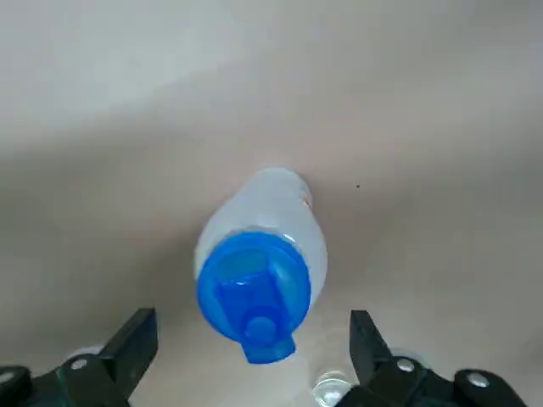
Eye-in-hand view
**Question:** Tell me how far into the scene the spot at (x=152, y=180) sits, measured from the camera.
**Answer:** 41.6 cm, roughly.

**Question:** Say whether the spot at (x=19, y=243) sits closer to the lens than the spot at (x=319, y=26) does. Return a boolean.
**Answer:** False

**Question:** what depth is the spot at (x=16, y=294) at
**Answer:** I'd say 46.2 cm.

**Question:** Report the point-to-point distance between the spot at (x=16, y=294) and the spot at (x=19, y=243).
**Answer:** ~7.8 cm

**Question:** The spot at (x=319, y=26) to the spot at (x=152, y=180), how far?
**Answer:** About 27.0 cm apart.

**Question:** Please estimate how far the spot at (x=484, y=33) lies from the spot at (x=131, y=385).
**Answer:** About 45.3 cm, straight-line.

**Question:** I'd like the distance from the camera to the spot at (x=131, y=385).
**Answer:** Estimated at 11.5 cm.

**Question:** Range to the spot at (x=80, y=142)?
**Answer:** Maybe 41.1 cm.

